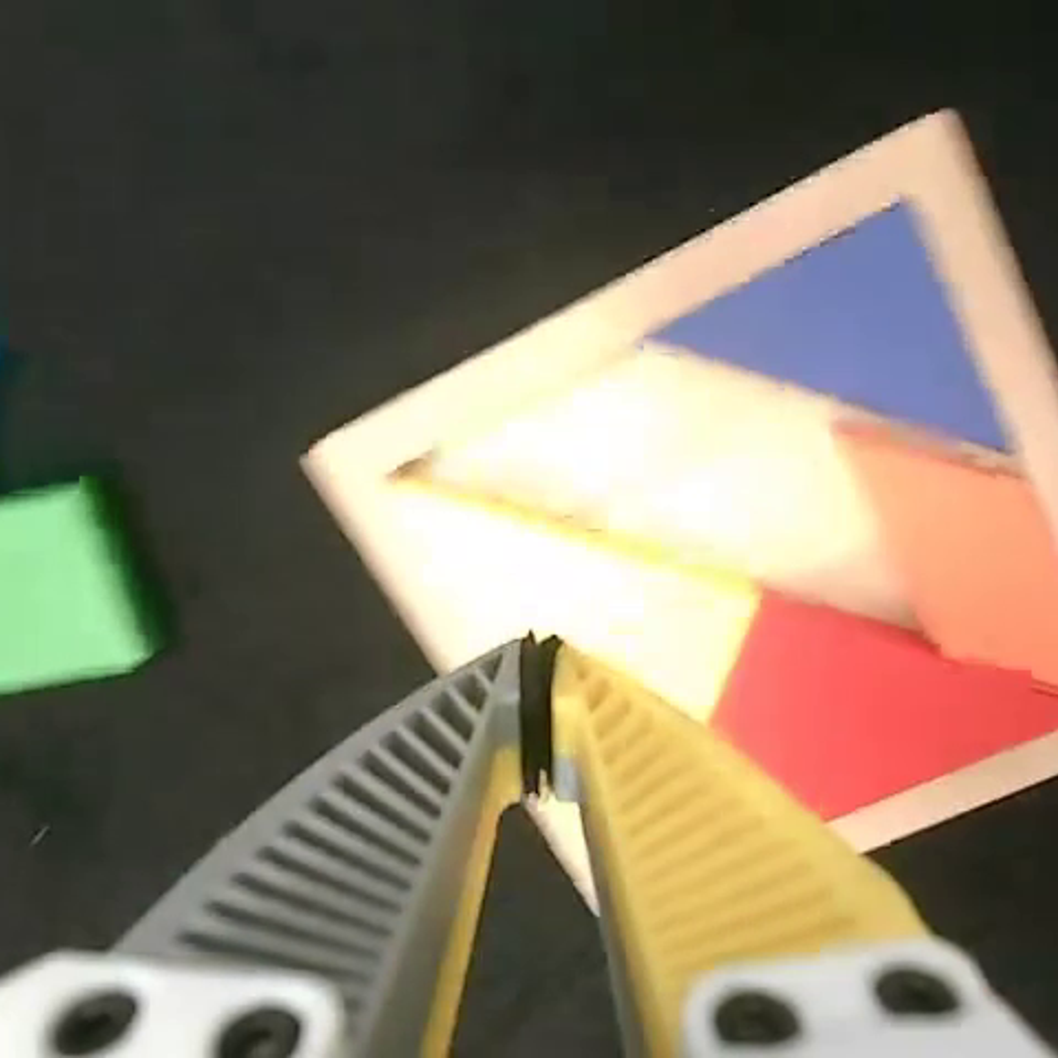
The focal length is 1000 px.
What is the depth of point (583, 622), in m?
0.185
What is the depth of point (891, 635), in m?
0.184
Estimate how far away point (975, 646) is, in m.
0.183
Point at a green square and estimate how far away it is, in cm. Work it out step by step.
Location: (23, 583)
Opposite edges: (5, 499), (47, 684)
Apparent size = √((47 − 5)² + (684 − 499)²) = 190 px
Physical size ≈ 3.5 cm
Distance from the camera = focal length × physical size ÷ apparent size = 1000 × 3.5 ÷ 190 = 18.4 cm
